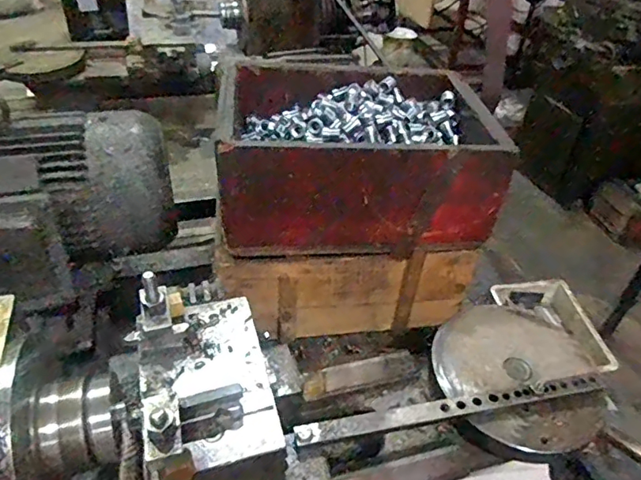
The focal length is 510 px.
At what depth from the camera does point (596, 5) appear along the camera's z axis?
218.8 centimetres

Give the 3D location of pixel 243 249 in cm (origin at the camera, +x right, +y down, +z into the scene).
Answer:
(-9.4, 1.2, 63.8)

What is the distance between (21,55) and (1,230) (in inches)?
33.85

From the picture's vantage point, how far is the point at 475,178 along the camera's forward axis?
2.021 feet

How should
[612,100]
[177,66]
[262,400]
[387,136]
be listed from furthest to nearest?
[612,100]
[177,66]
[387,136]
[262,400]

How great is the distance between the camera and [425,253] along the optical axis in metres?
0.683

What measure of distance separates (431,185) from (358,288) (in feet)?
0.602

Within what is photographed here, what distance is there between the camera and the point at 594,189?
2.307 meters

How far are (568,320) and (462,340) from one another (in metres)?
0.289

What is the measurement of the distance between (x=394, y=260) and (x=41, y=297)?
432mm

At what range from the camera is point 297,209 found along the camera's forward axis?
0.618m

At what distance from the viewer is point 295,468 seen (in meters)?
0.472

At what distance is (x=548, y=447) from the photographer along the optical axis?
1.672 feet

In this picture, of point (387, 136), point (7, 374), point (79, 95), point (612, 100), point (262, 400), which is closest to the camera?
point (7, 374)

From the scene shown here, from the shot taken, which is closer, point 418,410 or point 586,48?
point 418,410

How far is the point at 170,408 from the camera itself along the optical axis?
410 mm

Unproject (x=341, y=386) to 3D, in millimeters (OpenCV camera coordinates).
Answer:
(24, 166, 583)

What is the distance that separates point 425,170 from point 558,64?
2.007 m

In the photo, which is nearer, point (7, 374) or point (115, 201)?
point (7, 374)

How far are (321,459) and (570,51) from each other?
7.140ft

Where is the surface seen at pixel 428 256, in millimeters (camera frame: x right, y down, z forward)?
(146, 23, 689)

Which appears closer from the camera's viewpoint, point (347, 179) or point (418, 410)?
point (418, 410)

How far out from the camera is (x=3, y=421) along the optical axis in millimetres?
343
